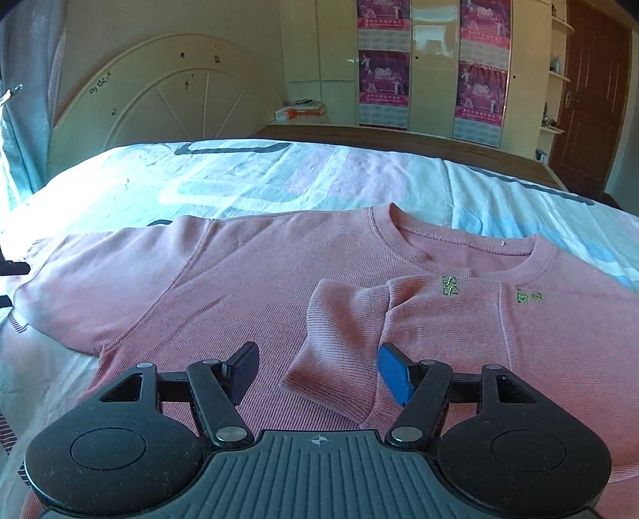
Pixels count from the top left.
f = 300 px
Prompt: Work out how far the pink long-sleeved shirt at <240, 280> is from the camera's viewpoint. Round it.
Response: around 0.25 metres

Prompt: Between the cream headboard at <160, 100> and pixel <463, 293>, which is further from where the shot was taken?
Response: the cream headboard at <160, 100>

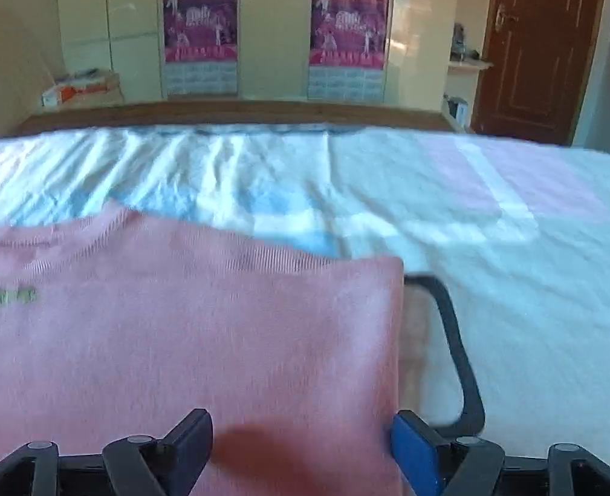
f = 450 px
Prompt: Work out how far the brown door at <538, 13> is from the camera's viewpoint. Round it.
Response: around 2.43 metres

Prompt: Between pixel <239, 457> and the sweatshirt at <158, 339>, which is further from where the shot was taken?
Response: the sweatshirt at <158, 339>

